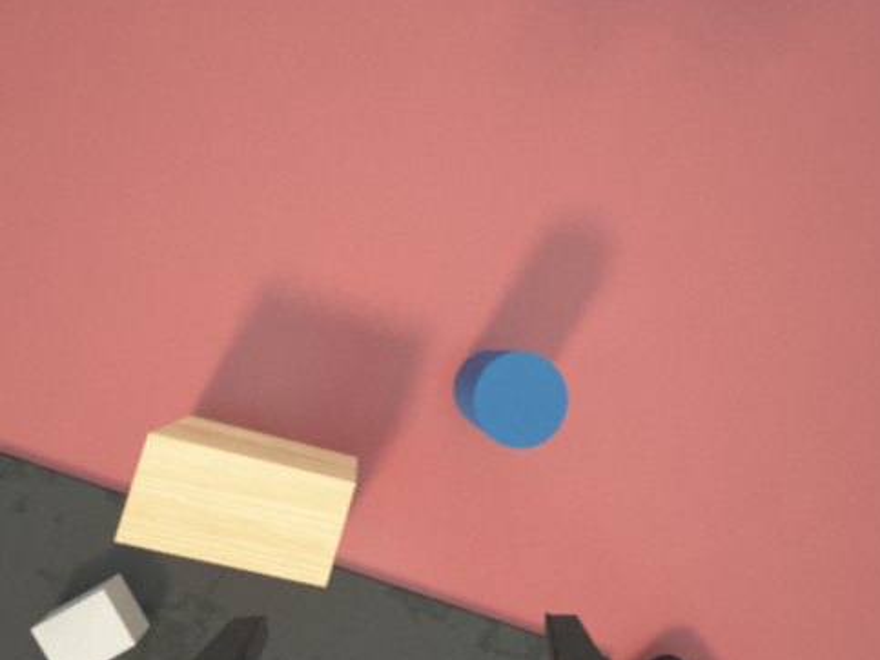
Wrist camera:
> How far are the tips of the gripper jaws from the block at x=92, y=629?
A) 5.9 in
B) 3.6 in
A
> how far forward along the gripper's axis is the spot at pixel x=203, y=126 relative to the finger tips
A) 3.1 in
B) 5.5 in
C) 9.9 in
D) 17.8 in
B
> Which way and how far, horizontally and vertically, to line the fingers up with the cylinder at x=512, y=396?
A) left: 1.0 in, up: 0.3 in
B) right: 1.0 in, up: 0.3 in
B
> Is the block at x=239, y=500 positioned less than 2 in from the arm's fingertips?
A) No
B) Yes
A
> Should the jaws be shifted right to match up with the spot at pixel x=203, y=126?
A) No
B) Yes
A
